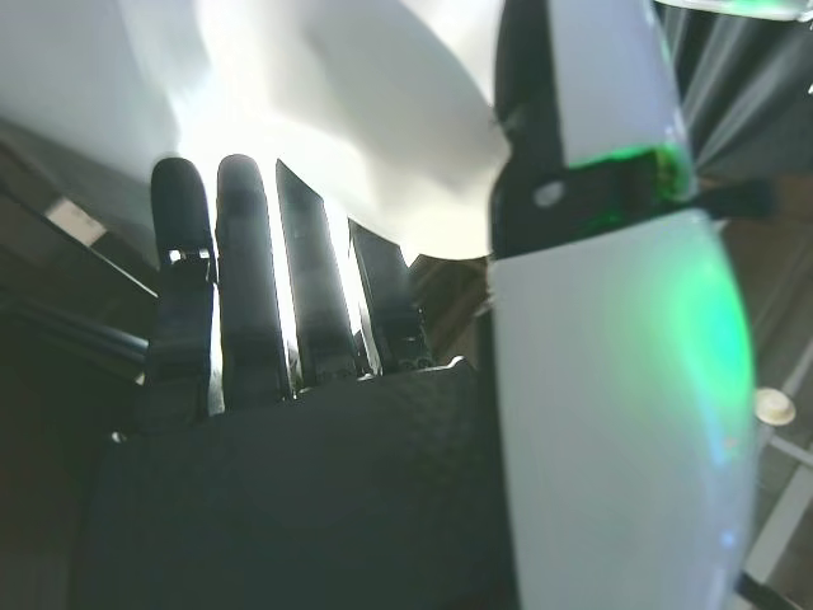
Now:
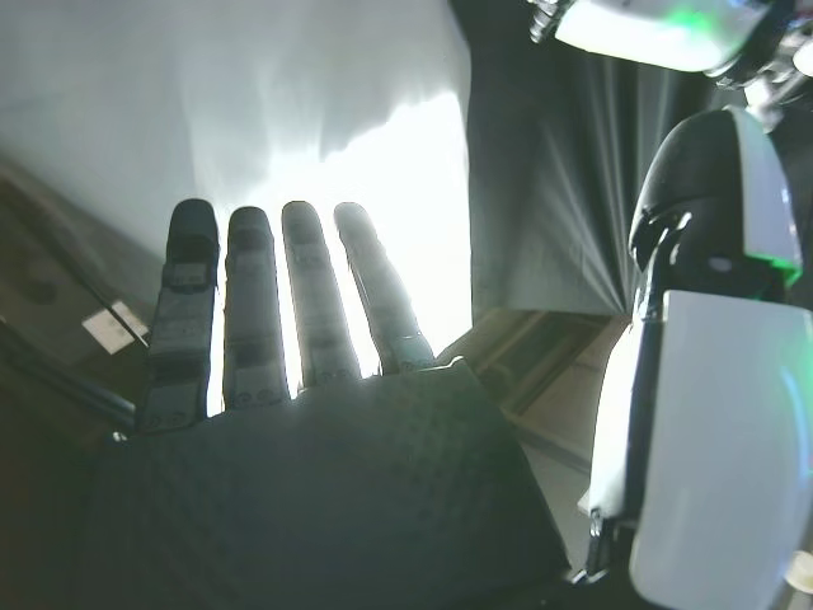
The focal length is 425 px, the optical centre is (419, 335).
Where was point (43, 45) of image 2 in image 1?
out of view
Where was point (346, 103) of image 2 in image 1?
out of view
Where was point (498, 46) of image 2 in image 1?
out of view
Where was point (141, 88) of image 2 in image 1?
out of view
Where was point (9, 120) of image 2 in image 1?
out of view
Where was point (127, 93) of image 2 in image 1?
out of view
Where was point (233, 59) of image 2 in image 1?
out of view
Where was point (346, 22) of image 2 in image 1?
out of view
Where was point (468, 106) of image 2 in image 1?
out of view
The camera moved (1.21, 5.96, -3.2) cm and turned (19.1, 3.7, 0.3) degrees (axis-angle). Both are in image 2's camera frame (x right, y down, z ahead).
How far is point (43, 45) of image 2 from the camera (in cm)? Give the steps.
In image 1: out of view, so can't triangulate
Depth by eye ≈ 30.0 cm
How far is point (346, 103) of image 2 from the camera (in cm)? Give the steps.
In image 1: out of view, so can't triangulate
Depth by eye ≈ 48.0 cm
